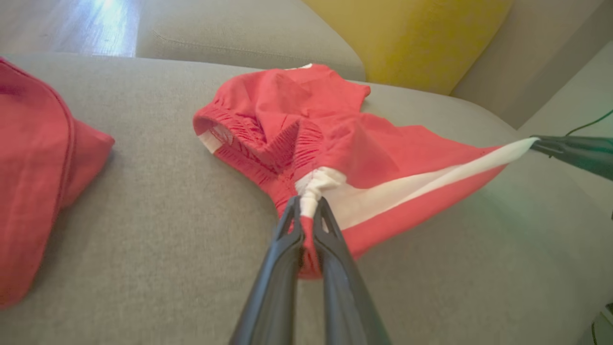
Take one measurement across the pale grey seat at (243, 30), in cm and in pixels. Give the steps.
Physical span ≈ 51.7 cm
Edge pixels: (140, 19), (345, 42)
Span in pixels = √((345 - 140)² + (42 - 19)²) = 206 px
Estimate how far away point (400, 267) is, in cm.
19.7
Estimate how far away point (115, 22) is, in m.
1.101
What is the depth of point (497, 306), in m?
0.210
